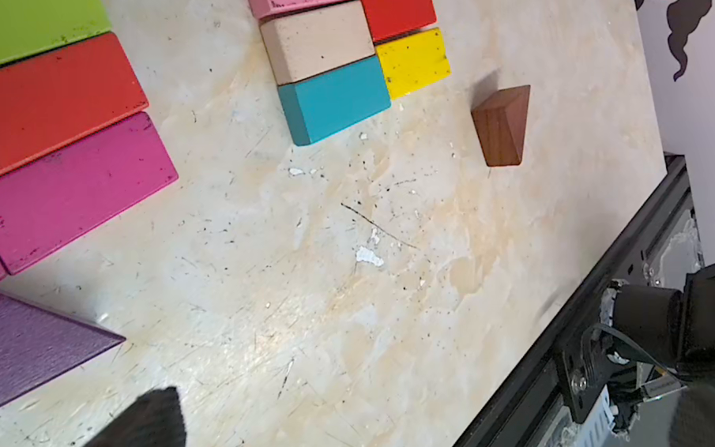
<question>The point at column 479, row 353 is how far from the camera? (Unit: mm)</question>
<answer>381 millimeters</answer>
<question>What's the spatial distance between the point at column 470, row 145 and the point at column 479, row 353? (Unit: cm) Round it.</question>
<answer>14 centimeters</answer>
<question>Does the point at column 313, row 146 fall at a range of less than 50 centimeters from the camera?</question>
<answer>yes</answer>
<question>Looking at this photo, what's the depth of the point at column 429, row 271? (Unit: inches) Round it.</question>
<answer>14 inches</answer>
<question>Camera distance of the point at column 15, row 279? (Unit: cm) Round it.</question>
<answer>20 centimeters</answer>
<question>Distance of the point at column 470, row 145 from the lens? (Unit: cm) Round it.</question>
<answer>37 centimeters</answer>
